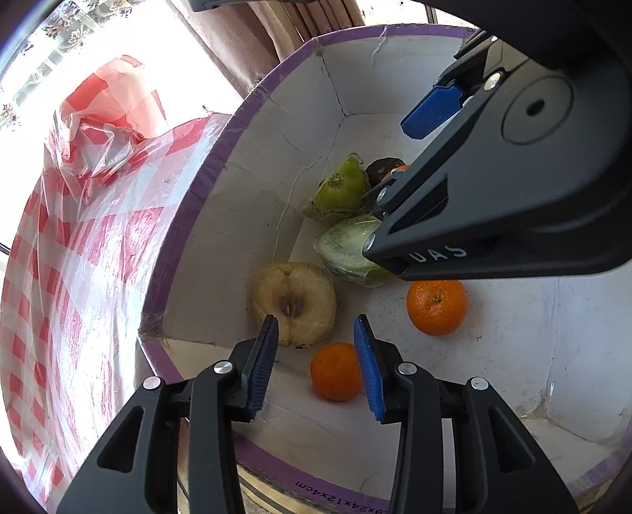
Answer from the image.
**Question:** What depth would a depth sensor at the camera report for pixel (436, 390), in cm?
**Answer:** around 6.3 centimeters

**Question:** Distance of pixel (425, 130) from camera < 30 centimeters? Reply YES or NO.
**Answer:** YES

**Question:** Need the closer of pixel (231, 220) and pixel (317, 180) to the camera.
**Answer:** pixel (231, 220)

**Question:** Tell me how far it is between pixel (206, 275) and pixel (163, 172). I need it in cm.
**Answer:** around 10.1 centimeters

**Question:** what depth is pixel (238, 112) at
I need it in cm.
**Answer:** around 14.5 centimeters

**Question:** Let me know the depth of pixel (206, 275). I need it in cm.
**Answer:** around 13.6 centimeters

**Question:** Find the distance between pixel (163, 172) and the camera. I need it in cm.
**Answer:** around 16.0 centimeters

